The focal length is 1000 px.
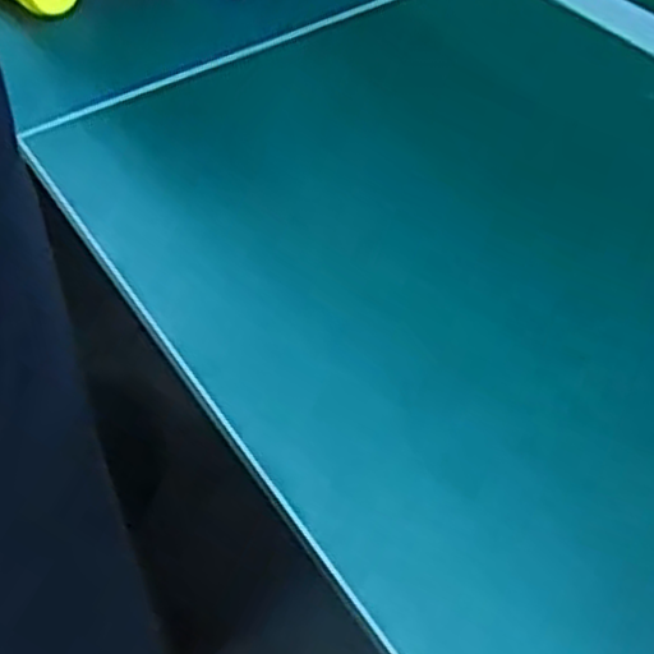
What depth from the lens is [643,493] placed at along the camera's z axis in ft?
1.420

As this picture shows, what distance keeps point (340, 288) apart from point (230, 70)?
0.955ft

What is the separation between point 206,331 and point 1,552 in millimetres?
277

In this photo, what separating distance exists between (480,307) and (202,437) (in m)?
0.604

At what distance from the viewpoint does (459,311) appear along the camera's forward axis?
0.550 m

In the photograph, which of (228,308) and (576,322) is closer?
(576,322)

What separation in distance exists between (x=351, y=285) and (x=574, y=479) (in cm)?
19.1

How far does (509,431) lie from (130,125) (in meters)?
0.394

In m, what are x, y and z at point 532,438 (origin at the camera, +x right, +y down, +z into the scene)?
(0.097, 0.053, 0.462)

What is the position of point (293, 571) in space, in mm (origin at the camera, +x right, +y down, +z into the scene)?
(-36, 262, 1065)

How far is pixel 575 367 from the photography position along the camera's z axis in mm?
489

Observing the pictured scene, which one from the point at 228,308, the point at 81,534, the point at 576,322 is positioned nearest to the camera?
the point at 81,534

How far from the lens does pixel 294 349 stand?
1.741ft

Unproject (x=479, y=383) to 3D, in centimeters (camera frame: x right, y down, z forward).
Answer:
(7.7, 2.9, 49.7)

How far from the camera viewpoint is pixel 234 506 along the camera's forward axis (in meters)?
1.111

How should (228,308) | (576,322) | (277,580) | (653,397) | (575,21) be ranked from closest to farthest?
(653,397), (576,322), (228,308), (575,21), (277,580)

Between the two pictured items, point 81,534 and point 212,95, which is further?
point 212,95

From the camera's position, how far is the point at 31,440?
0.271 metres

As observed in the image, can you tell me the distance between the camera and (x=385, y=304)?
560 millimetres

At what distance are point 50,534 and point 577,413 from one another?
10.53 inches

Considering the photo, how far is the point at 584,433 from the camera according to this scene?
1.503 feet

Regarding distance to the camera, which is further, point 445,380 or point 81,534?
point 445,380

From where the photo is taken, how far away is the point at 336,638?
3.507 feet
